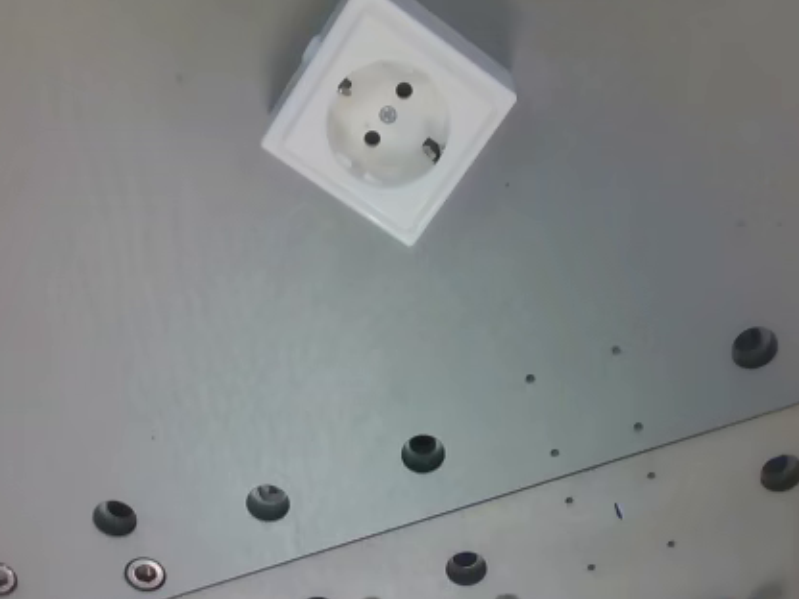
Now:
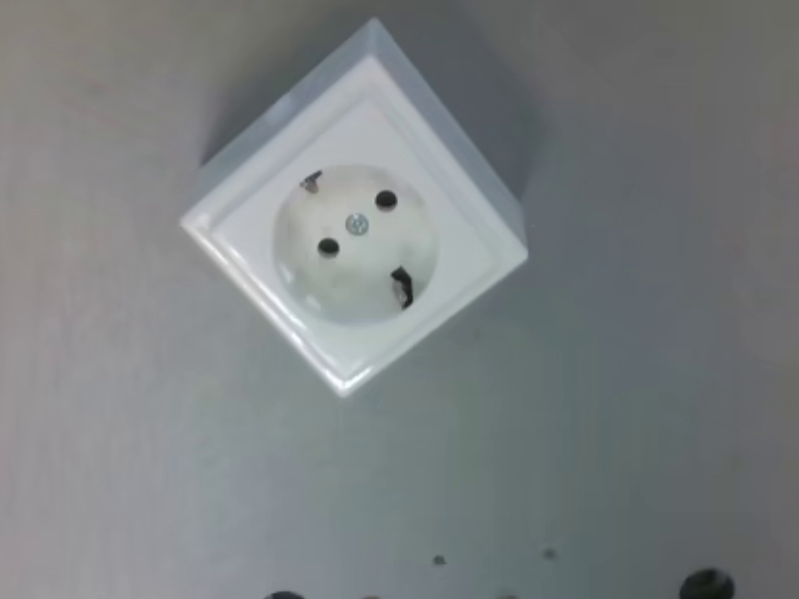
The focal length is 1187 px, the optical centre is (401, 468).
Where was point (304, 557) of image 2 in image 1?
[425, 403]
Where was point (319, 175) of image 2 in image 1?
[349, 82]
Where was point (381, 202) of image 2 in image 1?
[401, 93]
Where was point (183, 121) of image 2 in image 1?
[248, 83]
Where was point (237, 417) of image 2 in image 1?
[345, 302]
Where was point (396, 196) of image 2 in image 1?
[411, 85]
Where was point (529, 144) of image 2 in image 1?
[504, 22]
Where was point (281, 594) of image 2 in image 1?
[416, 439]
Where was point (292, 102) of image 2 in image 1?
[319, 39]
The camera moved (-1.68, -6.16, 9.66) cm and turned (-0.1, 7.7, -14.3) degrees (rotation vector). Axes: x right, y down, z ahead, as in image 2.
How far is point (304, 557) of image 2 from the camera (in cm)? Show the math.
In image 1: (425, 403)
Lens distortion: small
With the camera's turn undone = (425, 403) rotated by (0.1, -7.7, 14.3) degrees = (282, 389)
Parallax in y = 389 - 557 = -168 px
Pixels from centre = 389 - 468 = -79 px
Depth = (focal length * move down - pixels from centre * move ahead) / parallax = (1187 * (-6.16) - (-79) * 9.66) / (-168) = (-7311.92 - (-763.14)) / (-168) = -6548.78 / (-168) = 39.0 cm
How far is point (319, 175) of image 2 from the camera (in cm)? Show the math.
In image 1: (349, 82)
Lens distortion: small
With the camera's turn undone = (349, 82) rotated by (0.1, -7.7, 14.3) degrees = (288, 55)
Parallax in y = 55 - 175 = -120 px
Pixels from centre = 55 - 468 = -413 px
Depth = (focal length * move down - pixels from centre * move ahead) / parallax = (1187 * (-6.16) - (-413) * 9.66) / (-120) = (-7311.92 - (-3989.58)) / (-120) = -3322.34 / (-120) = 27.7 cm
